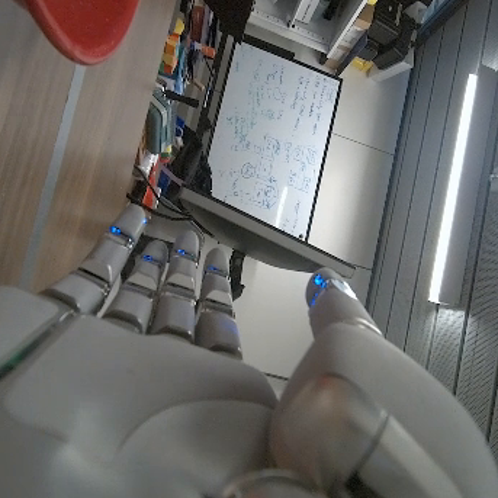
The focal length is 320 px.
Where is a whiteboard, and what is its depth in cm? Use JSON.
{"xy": [273, 127], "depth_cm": 204.8}
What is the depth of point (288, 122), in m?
2.06
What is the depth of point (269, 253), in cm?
65.5
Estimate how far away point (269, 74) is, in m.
2.03
